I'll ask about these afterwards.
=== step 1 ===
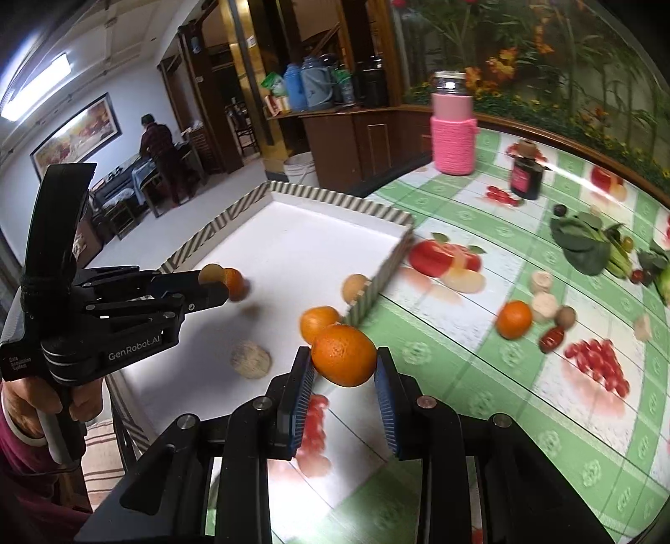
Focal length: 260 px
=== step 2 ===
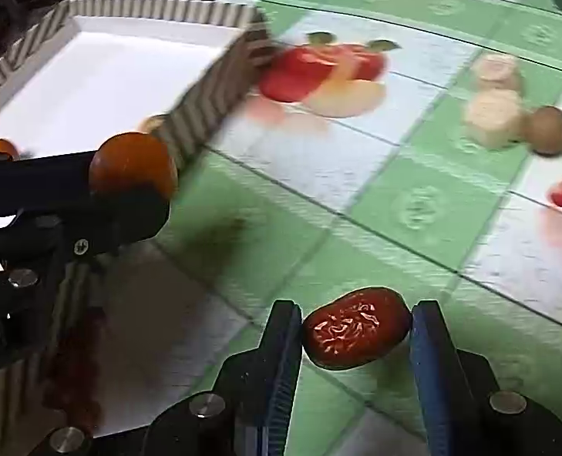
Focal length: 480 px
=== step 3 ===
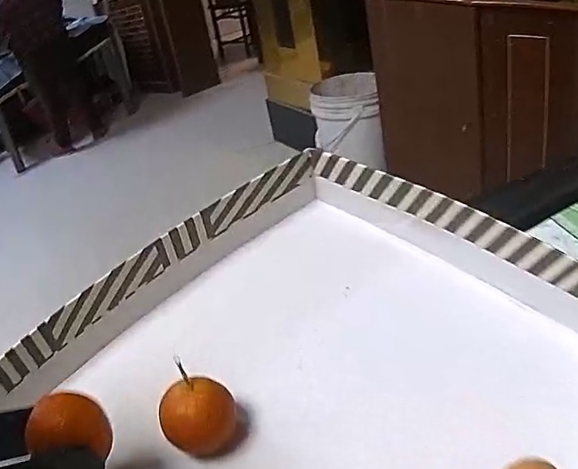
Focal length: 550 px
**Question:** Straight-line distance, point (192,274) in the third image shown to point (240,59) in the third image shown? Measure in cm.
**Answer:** 415.5 cm

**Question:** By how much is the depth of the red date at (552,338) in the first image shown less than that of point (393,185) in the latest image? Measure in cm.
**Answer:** 13.2 cm

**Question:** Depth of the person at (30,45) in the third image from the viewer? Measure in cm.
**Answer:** 274.0 cm

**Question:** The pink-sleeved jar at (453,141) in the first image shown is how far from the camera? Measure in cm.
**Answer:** 34.2 cm

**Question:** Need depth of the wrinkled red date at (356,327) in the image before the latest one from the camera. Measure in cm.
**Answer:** 11.7 cm

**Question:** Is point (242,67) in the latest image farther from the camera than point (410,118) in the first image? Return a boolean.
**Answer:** True

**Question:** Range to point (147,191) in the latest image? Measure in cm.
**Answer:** 239.0 cm

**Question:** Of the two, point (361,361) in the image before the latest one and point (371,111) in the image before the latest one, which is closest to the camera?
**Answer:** Point (361,361) in the image before the latest one

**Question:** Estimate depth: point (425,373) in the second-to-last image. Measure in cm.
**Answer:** 9.2 cm

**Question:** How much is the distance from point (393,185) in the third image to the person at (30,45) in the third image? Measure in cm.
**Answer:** 309.1 cm

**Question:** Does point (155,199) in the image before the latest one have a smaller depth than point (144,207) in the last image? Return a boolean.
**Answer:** True

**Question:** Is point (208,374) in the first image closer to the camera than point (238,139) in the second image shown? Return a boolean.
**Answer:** True

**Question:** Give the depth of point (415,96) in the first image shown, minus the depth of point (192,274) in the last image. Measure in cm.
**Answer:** 73.8 cm

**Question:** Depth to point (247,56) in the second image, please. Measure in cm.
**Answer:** 26.9 cm

